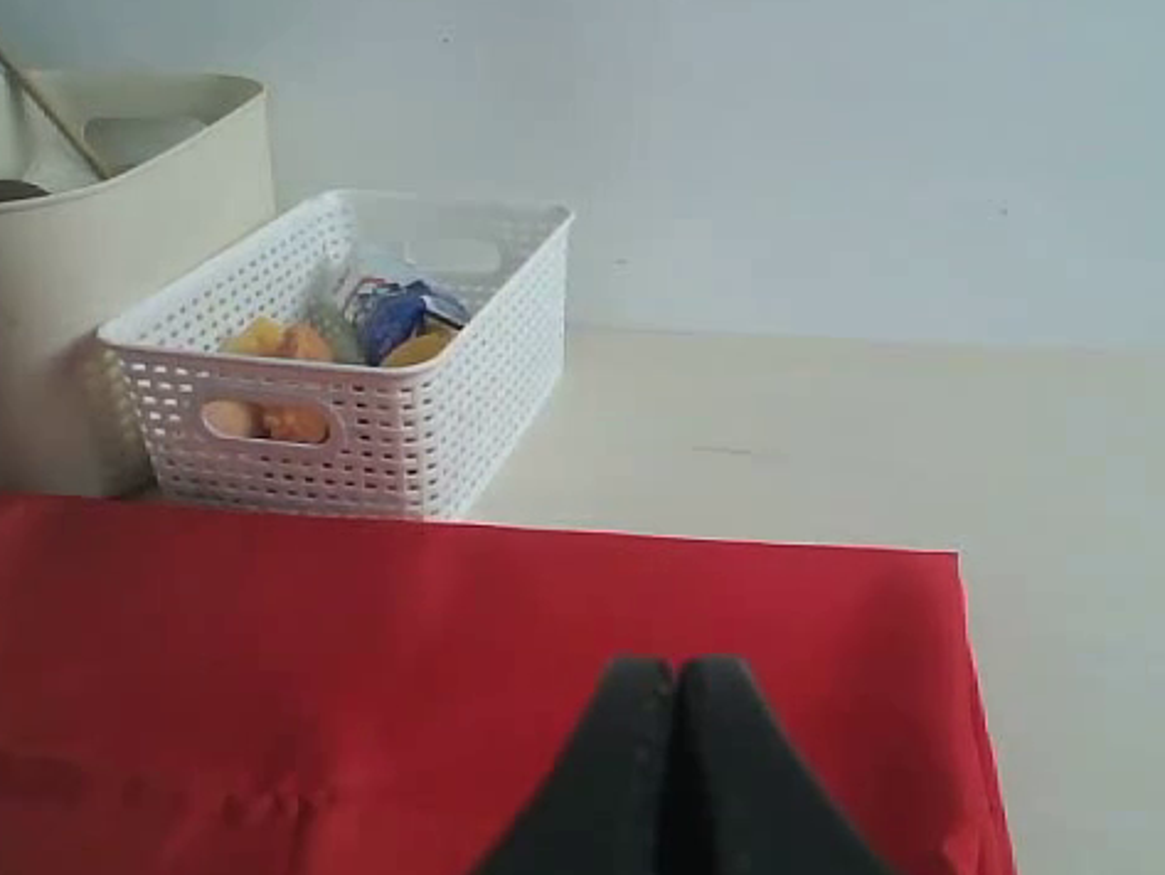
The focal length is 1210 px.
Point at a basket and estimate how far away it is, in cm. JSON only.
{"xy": [422, 432], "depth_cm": 48.2}
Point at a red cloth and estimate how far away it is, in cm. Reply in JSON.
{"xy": [274, 720], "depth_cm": 40.2}
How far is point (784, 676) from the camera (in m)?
0.421
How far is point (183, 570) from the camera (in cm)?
47.3
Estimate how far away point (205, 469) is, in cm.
51.1
